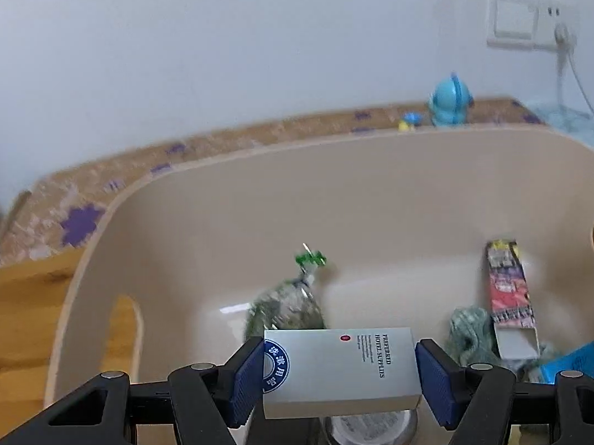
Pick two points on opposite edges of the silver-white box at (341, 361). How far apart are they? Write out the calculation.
Physical size ≈ 3.2 cm
Endpoints: (341, 329), (343, 415)
Size in pixels = √((343 − 341)² + (415 − 329)²) = 86 px
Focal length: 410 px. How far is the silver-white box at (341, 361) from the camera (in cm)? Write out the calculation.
Distance from the camera = focal length × physical size / size in pixels = 410 × 3.2 / 86 = 15.3 cm
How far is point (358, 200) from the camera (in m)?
0.264
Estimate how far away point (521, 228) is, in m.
0.295
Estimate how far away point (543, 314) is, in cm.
27.7
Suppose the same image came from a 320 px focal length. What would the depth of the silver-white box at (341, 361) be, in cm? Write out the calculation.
Distance from the camera = focal length × physical size / size in pixels = 320 × 3.2 / 86 = 11.9 cm
